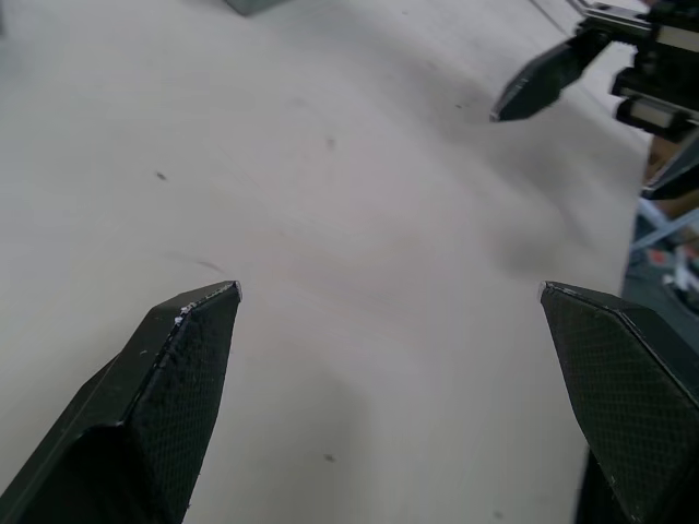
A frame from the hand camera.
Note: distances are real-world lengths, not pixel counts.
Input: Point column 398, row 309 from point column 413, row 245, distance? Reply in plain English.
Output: approx 3 centimetres
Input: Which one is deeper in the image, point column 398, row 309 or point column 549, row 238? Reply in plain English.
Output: Probably point column 549, row 238.
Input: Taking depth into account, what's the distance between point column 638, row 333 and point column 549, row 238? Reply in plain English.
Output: About 15 centimetres, straight-line.
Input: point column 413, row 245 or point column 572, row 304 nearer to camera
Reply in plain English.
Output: Point column 572, row 304, it seems.
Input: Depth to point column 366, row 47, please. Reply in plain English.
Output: Estimated at 21 centimetres.
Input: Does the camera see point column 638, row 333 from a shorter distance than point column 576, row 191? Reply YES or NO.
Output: YES
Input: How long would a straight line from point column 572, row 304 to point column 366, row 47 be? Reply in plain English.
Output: 18 centimetres
